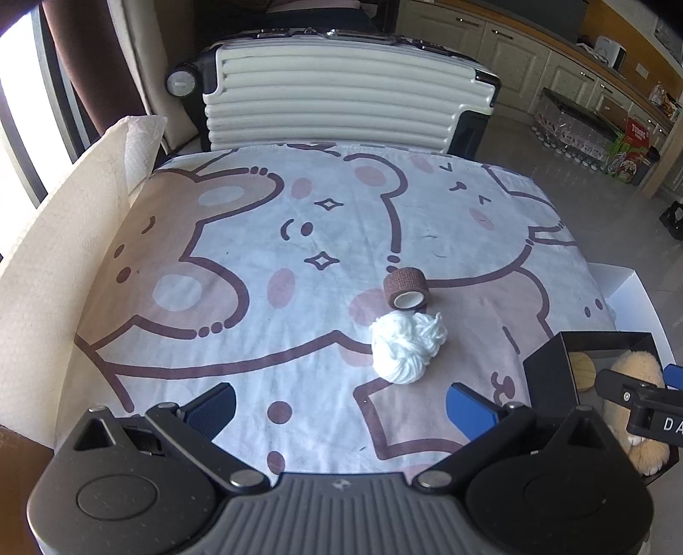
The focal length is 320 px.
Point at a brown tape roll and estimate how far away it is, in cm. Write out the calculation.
Location: (406, 288)
Endpoints: (383, 289), (428, 289)
Span in the image = 428 - 383 = 45 px
Physical span: about 4.4 cm
Distance = focal length * physical span / span in the image = 320 * 4.4 / 45 = 31.3 cm
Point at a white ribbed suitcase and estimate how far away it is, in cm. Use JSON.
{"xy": [333, 98], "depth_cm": 41.5}
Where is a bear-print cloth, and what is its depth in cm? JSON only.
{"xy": [255, 265], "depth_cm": 34.3}
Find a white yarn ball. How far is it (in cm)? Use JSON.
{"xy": [407, 348], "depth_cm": 26.3}
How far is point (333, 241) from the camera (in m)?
0.369
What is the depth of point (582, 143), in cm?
97.6
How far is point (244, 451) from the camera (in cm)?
24.3
